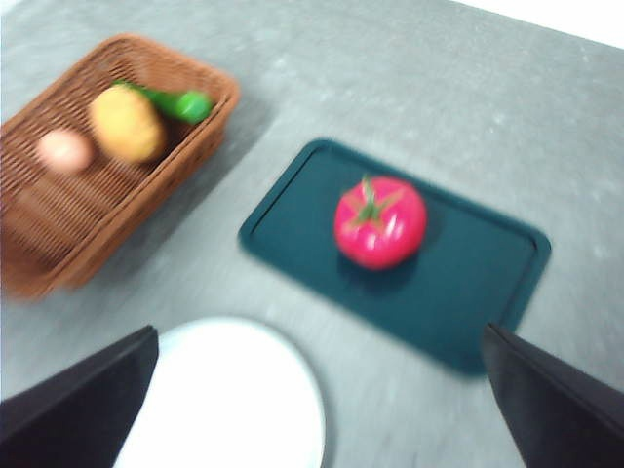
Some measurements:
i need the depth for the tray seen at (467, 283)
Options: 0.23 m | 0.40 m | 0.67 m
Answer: 0.40 m
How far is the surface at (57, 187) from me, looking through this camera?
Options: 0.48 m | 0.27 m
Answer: 0.48 m
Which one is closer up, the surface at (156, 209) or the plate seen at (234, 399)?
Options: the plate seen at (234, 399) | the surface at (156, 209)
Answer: the plate seen at (234, 399)
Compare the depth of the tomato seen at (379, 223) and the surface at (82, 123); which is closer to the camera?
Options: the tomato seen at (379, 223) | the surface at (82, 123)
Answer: the tomato seen at (379, 223)
